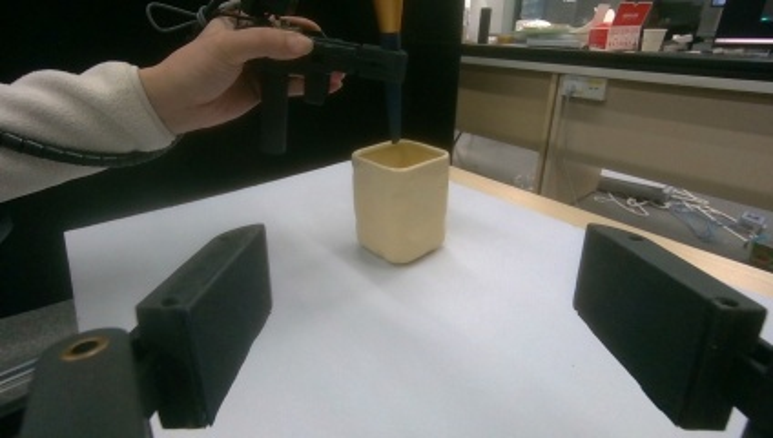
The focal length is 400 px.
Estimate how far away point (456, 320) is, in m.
0.34
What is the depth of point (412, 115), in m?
1.28
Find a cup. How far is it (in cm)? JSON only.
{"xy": [407, 187], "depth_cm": 37.5}
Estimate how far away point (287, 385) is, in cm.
28.7
